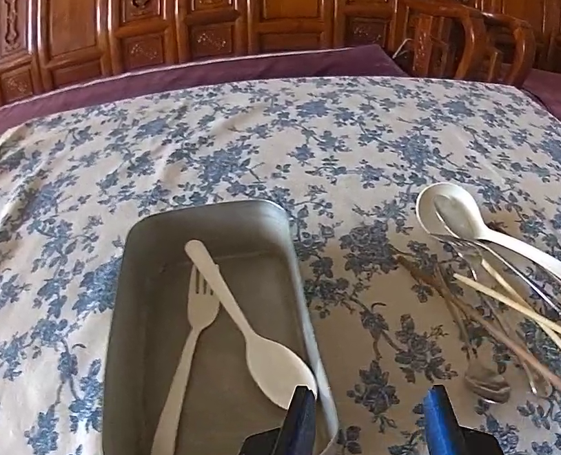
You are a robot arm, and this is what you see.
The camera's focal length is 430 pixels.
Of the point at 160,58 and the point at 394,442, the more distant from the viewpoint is the point at 160,58.
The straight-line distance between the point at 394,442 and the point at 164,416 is 144 mm.
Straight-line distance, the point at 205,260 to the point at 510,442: 248 mm.
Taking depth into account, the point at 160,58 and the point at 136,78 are 144 mm apart.
